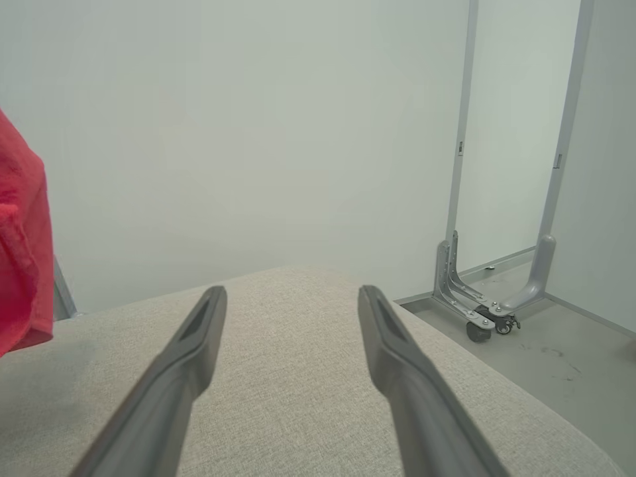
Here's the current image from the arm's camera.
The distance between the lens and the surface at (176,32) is 0.60 metres.
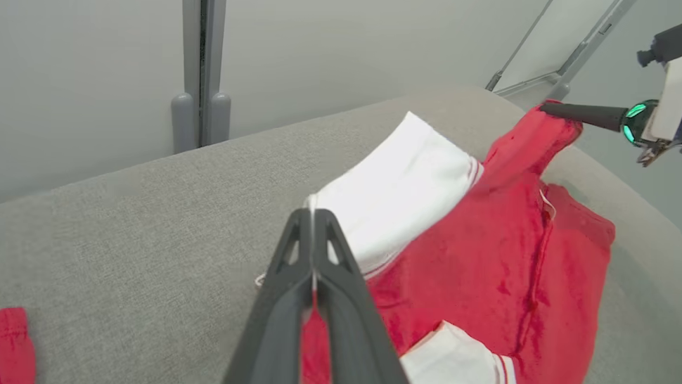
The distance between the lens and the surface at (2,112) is 0.42 metres.
